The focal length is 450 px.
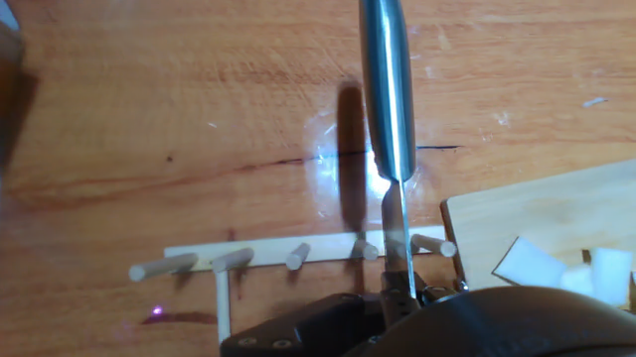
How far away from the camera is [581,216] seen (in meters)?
0.336

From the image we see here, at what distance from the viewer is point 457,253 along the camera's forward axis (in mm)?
336

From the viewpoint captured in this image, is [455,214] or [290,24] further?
[290,24]

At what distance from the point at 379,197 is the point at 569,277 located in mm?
148

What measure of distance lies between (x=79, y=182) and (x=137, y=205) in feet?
0.171

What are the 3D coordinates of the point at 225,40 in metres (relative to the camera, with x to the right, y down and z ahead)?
(-0.084, -0.118, 0.379)

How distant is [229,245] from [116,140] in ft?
0.425

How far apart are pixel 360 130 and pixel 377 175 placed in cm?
3.9

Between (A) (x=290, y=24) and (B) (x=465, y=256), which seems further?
(A) (x=290, y=24)

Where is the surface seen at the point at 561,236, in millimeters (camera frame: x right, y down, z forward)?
(176, 42, 334)

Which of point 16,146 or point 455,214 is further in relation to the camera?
point 16,146

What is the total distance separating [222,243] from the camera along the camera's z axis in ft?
1.152

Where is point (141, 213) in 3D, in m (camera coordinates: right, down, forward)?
(-0.147, 0.027, 0.363)

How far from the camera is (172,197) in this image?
0.364 metres

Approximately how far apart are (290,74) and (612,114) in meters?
0.261

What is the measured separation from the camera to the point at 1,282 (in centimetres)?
35.7

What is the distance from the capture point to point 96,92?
377mm

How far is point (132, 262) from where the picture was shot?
14.10 inches

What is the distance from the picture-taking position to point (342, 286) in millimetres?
351

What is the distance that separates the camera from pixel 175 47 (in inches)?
14.97

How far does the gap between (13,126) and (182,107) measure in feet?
0.465
